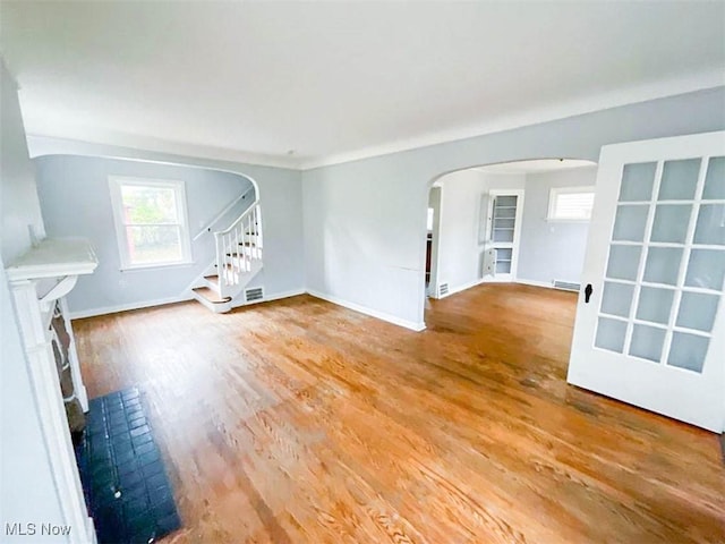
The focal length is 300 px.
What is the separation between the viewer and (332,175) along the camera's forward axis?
186 inches

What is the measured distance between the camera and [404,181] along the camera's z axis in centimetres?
378

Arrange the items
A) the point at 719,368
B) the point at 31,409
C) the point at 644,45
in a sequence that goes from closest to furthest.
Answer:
the point at 31,409, the point at 644,45, the point at 719,368

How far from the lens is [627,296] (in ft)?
7.84

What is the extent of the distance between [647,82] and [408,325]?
3146 mm

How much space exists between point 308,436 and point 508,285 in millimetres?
5827

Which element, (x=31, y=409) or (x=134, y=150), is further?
(x=134, y=150)

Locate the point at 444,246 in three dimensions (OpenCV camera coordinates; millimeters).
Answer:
(1519, -471, 5473)

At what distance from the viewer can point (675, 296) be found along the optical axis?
2.15 metres

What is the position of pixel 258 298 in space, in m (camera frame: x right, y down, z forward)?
(-1.80, 0.46, 5.13)

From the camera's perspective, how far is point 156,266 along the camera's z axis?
4.88 meters

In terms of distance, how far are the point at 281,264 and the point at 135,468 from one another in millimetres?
3765

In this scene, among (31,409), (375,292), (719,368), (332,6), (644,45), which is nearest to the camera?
(31,409)

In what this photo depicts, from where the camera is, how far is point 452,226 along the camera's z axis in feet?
18.3

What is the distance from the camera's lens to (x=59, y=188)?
159 inches

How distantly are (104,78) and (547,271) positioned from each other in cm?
735

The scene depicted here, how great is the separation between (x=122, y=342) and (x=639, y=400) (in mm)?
5205

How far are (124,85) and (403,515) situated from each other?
3337 mm

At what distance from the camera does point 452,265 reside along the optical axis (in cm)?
577

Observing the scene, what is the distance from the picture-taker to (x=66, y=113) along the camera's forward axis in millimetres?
2846

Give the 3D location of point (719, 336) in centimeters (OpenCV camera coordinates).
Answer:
(243, 43, 201)

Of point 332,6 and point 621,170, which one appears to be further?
point 621,170
